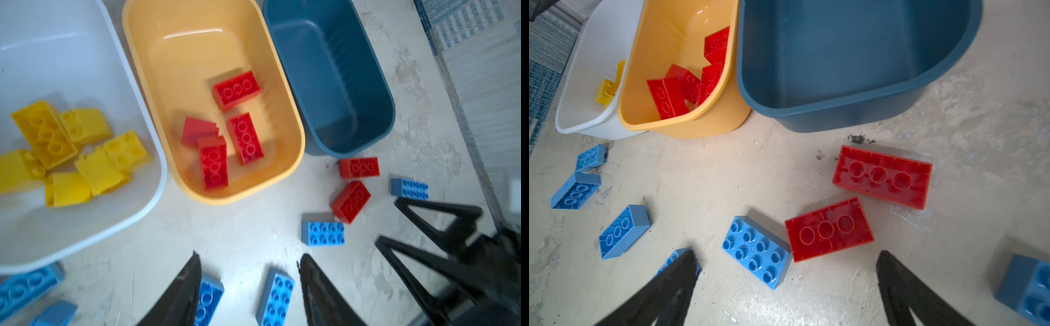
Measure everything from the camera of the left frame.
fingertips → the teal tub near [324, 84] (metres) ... 0.31
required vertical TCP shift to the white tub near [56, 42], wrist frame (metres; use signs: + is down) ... -0.11
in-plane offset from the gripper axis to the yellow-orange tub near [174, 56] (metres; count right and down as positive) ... (-0.11, -0.09)
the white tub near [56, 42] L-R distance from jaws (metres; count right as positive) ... -0.24
